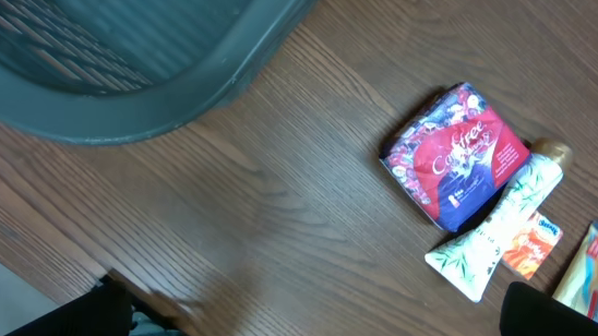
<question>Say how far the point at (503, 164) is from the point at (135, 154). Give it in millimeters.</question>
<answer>411 millimeters</answer>
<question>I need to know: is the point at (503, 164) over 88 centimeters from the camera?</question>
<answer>no</answer>
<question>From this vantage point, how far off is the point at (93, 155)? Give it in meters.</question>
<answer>0.400 meters</answer>
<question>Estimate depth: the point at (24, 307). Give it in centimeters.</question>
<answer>39.4 centimeters</answer>
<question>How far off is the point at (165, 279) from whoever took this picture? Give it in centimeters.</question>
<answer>40.8 centimeters</answer>
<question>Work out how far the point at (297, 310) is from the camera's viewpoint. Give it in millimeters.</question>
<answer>422 millimeters</answer>
